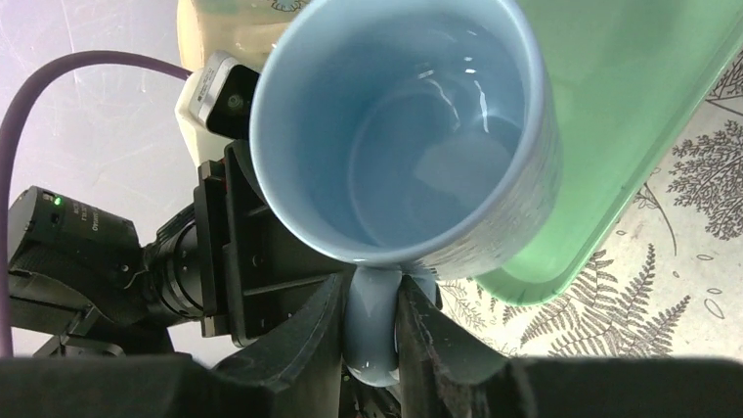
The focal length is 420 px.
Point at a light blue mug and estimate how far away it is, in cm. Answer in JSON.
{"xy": [404, 132], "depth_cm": 17.3}
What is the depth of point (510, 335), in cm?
29.0
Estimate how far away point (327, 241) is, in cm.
13.0
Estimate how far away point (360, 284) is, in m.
0.13
